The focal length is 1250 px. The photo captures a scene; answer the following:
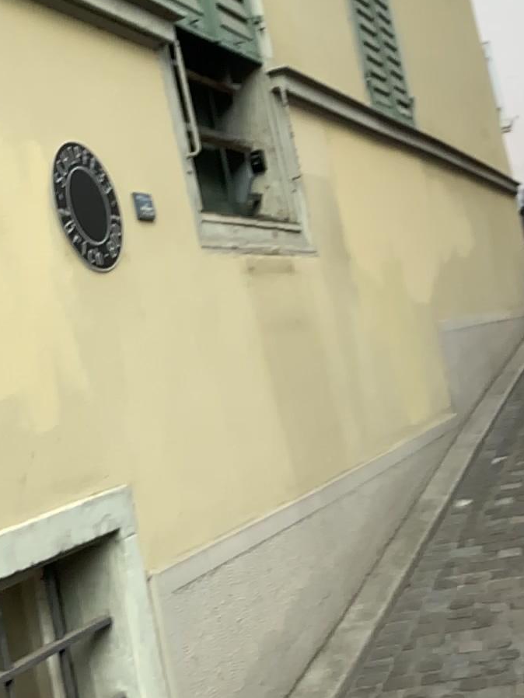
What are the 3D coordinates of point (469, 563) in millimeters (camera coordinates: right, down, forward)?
(761, 784, 4613)

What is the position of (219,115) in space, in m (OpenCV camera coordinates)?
(-0.16, -0.88, 4.66)

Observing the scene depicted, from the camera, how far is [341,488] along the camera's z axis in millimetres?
4659

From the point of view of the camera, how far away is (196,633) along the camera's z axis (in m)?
3.33

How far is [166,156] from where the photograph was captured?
3.85m

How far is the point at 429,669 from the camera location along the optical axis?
12.3 ft

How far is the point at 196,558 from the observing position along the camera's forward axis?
3422 millimetres

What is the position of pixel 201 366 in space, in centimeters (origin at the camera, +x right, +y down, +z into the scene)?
(-18, 5, 374)

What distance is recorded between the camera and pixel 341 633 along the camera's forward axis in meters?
4.19

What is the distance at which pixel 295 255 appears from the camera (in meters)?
4.68

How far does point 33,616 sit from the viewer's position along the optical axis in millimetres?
3031

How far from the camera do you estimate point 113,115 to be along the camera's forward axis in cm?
356
